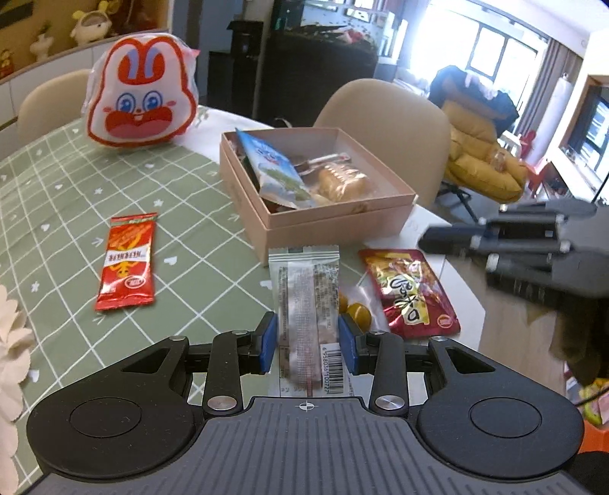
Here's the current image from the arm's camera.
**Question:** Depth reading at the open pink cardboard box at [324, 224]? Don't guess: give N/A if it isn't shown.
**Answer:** It's roughly 0.295 m from the lens.

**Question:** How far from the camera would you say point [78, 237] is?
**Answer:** That's 0.275 m.

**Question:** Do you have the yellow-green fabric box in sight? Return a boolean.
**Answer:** False

